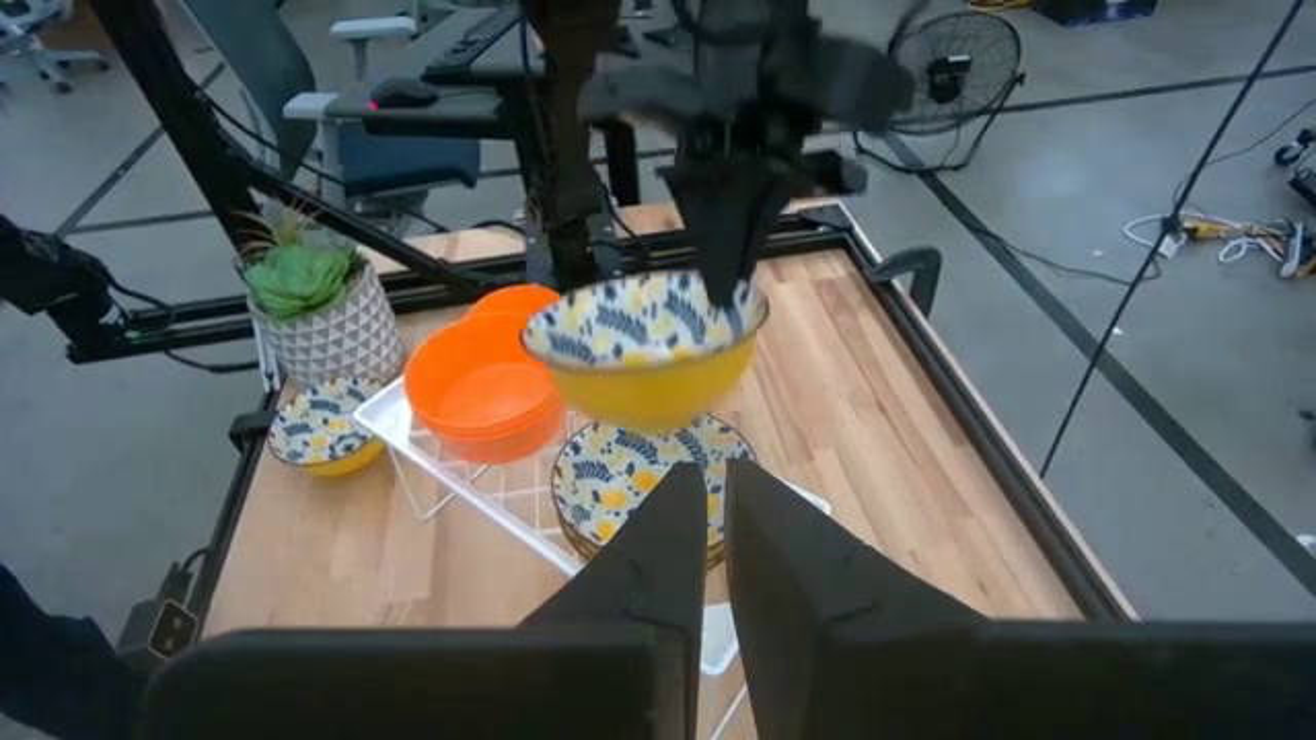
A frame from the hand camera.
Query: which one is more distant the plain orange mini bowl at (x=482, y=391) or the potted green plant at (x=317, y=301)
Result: Ranking the plain orange mini bowl at (x=482, y=391) and the potted green plant at (x=317, y=301) by depth, the farther comes out as the potted green plant.
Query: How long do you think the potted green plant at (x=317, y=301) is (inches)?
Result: The estimate for the length of the potted green plant at (x=317, y=301) is 7.0 inches.
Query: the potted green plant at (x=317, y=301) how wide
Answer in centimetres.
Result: The real-world width of the potted green plant at (x=317, y=301) is close to 12.7 centimetres.
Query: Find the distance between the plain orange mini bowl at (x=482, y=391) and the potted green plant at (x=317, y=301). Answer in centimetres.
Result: As the crow flies, the plain orange mini bowl at (x=482, y=391) to the potted green plant at (x=317, y=301) is 27.5 centimetres.
